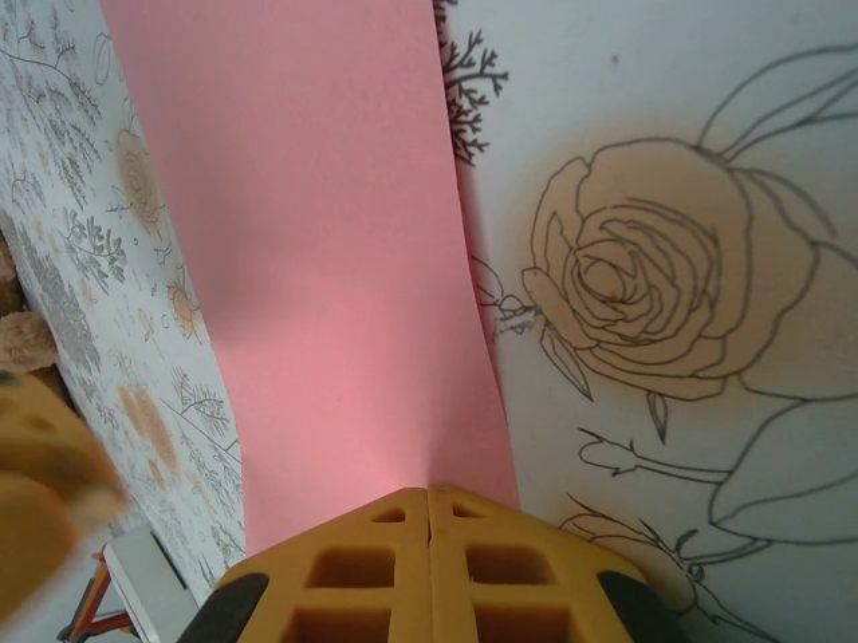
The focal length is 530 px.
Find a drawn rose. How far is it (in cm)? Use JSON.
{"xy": [668, 273], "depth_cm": 5.0}
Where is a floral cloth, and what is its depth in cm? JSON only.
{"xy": [85, 217], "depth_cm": 21.0}
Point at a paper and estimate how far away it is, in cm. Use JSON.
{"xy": [292, 117], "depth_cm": 8.4}
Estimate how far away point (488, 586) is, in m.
0.061
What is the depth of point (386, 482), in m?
0.101
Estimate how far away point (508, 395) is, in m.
0.071
